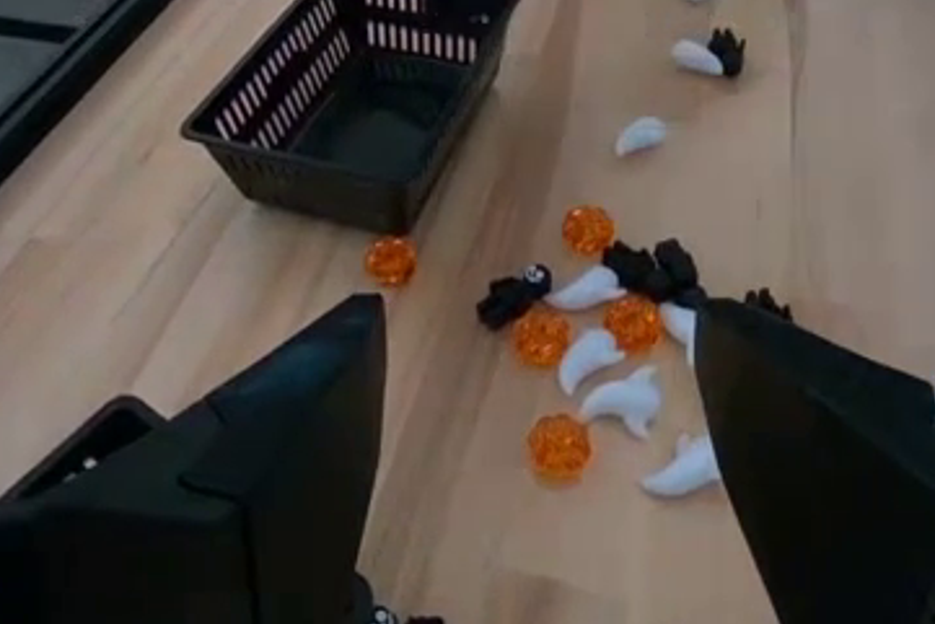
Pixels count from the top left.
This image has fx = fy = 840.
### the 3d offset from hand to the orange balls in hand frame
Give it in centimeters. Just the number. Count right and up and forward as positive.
1.8, -13.5, 16.2

